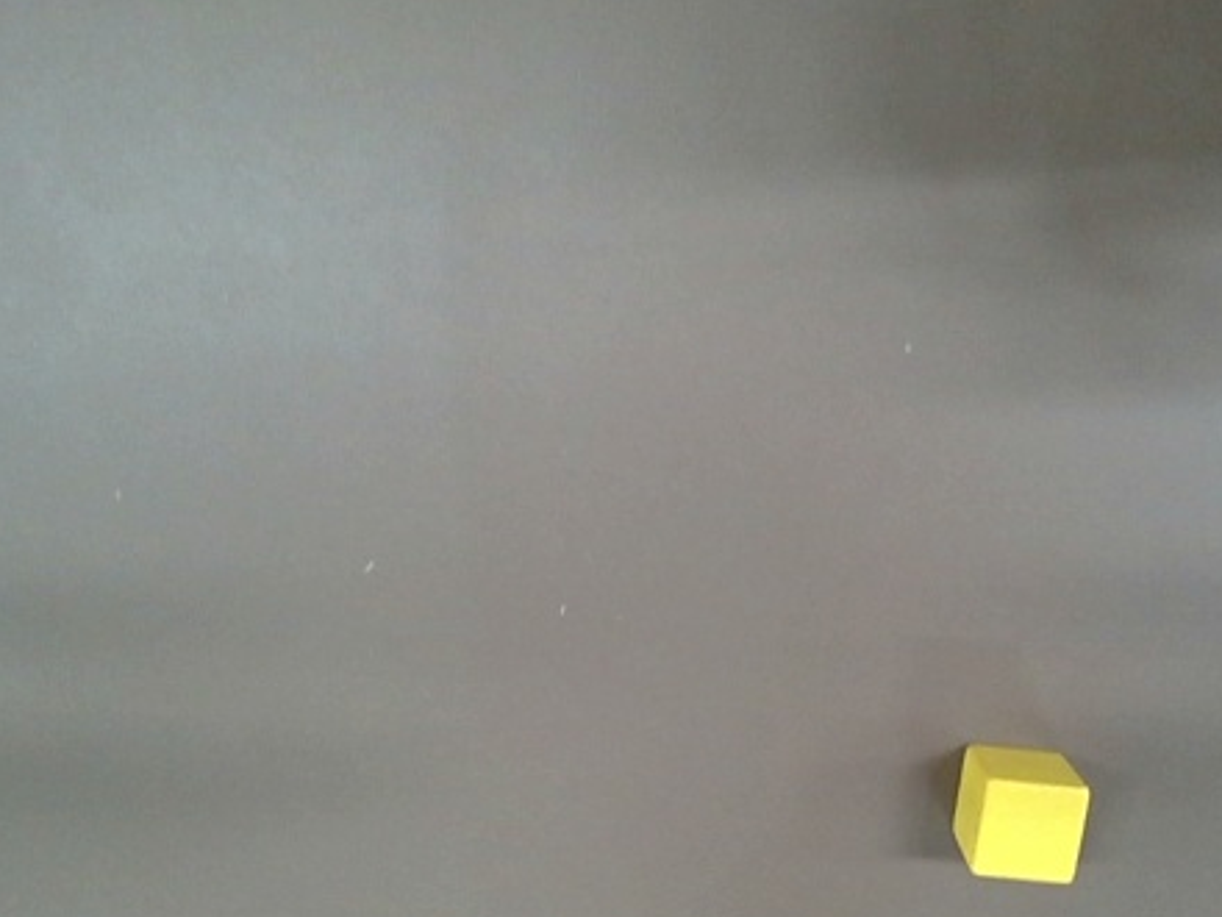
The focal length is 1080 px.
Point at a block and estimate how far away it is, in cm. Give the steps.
Location: (1017, 815)
Opposite edges: (952, 805), (1084, 824)
Size in the image = √((1084 − 952)² + (824 − 805)²) = 133 px
Actual size ≈ 6.5 cm
Depth = focal length × actual size / size in the image = 1080 × 6.5 / 133 = 52.8 cm
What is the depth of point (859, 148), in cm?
48.6
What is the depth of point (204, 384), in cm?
52.1
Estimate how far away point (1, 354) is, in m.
0.522
